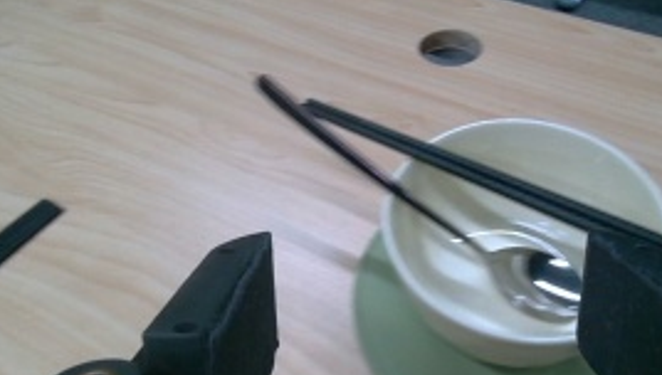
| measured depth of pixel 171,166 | 37.2 cm |
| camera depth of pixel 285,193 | 34.3 cm |
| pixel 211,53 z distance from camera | 45.8 cm |
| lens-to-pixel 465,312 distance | 25.1 cm |
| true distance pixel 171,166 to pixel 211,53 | 12.9 cm |
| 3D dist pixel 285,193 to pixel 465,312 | 14.2 cm |
